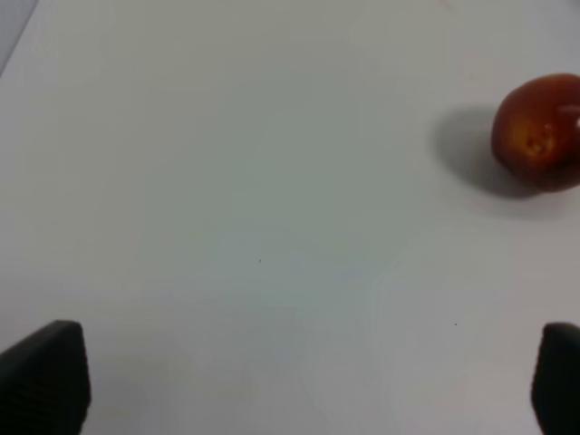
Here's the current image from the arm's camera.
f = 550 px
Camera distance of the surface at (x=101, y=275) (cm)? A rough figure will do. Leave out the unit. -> 36
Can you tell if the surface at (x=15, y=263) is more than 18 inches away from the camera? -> no
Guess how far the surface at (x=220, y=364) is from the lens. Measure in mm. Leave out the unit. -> 329
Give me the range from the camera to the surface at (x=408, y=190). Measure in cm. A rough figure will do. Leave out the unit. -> 40
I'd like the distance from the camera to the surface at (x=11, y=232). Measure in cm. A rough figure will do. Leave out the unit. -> 37
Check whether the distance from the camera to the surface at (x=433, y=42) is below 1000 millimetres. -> yes
